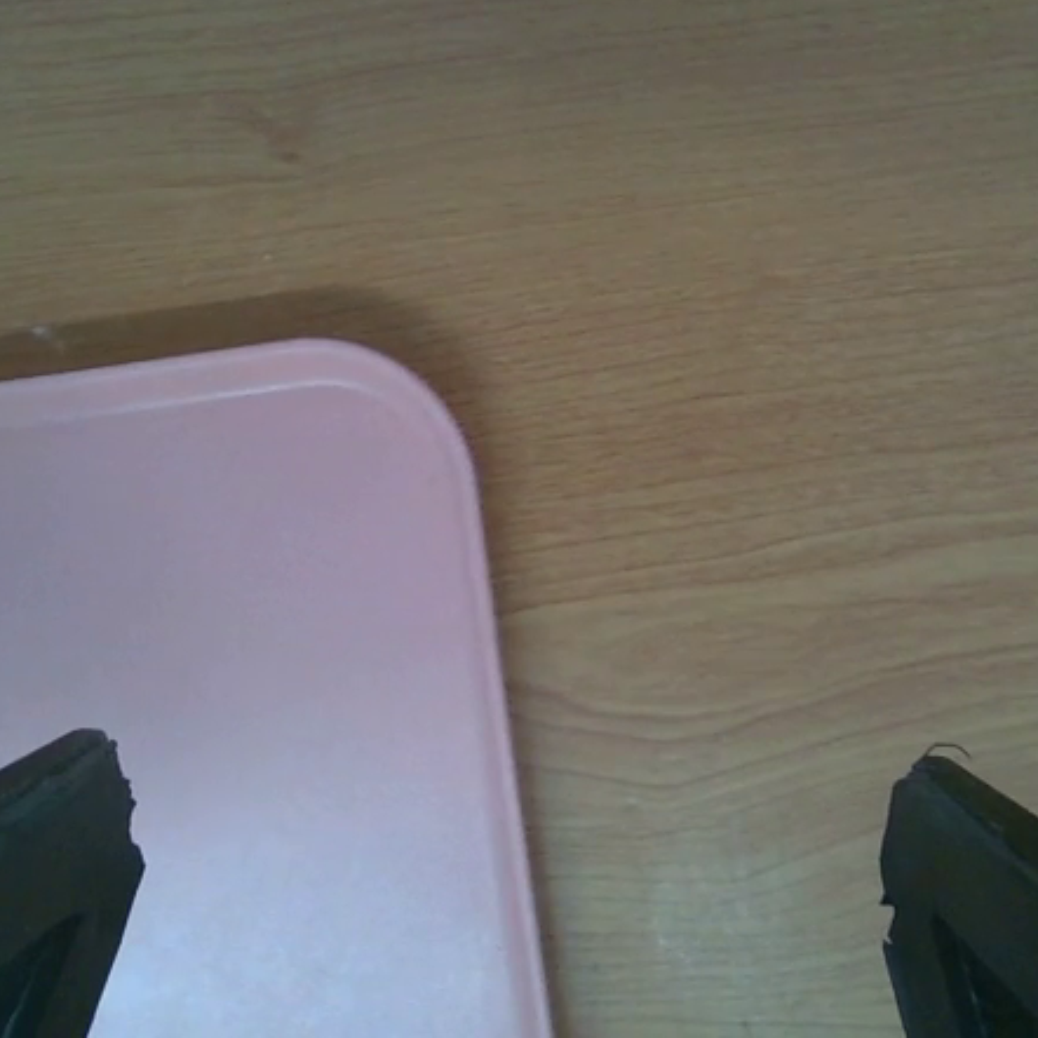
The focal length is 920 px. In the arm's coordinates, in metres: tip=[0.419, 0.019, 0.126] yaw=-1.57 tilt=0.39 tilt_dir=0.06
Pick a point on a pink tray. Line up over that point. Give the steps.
Pink tray: pixel (212, 557)
Going straight down, the gripper lands at: (528, 593)
Offset right in the image ≈ -0.071 m
Offset up in the image ≈ 0.008 m
Image right, in the arm's axes = (cos(yaw), sin(yaw)) = (cos(-1.57), sin(-1.57)) = (0.001, -1.000)
Image up, in the arm's axes = (-sin(yaw), cos(yaw)) = (1.000, 0.001)
Move = offset right × image right + offset up × image up = -0.071 × (0.001, -1.000) + 0.008 × (1.000, 0.001) = (0.008, 0.071) m
Target = tip + move = (0.419, 0.019) + (0.008, 0.071) = (0.427, 0.090) m
Length of the move = √(0.008² + 0.071²) = 0.071 m
Already lined up (within 0.02 m)? 0.071 ≥ 0.02, so no
